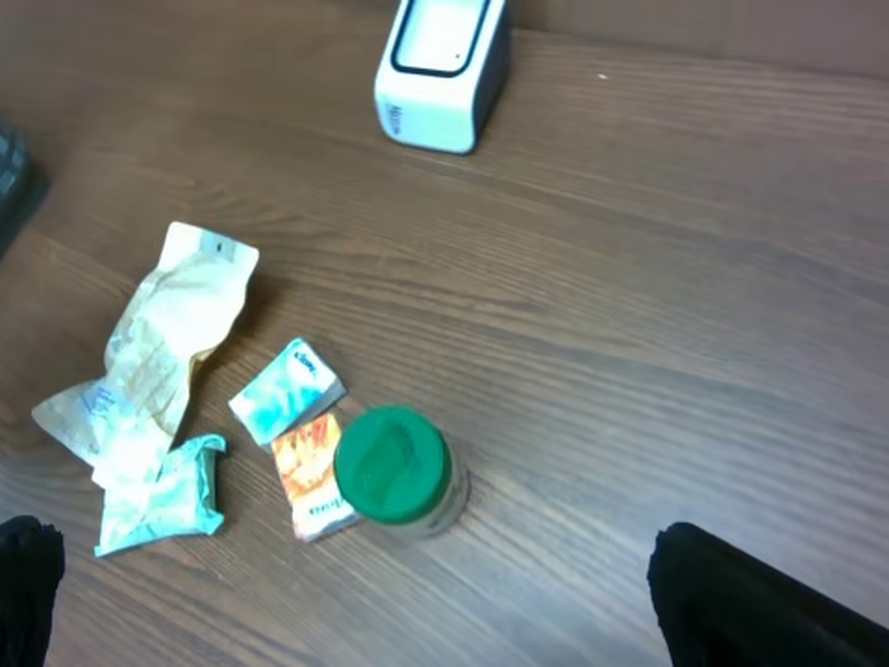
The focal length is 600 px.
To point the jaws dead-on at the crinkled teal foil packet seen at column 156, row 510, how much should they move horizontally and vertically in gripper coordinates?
The gripper should go 158 millimeters left and 235 millimeters down.

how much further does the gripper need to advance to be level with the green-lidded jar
202 millimeters in the pointing direction.

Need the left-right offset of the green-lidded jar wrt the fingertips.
Probably 17 millimeters right.

